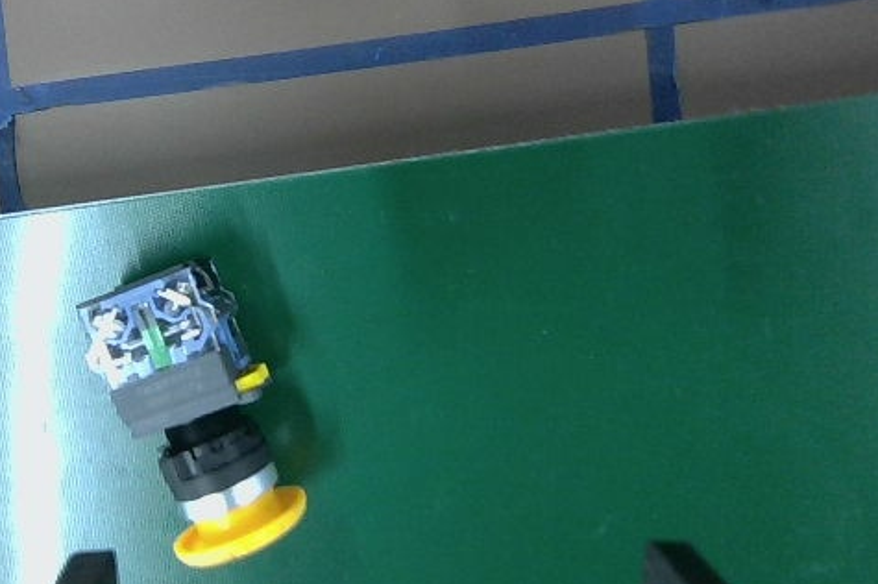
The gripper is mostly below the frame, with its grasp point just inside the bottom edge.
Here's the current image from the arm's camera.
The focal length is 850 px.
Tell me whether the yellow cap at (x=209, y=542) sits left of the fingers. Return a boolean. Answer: True
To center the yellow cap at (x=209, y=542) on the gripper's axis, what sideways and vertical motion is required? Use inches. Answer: 1.6 inches left and 1.1 inches down
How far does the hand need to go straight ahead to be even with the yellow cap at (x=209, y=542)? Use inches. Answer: Roughly 2.9 inches
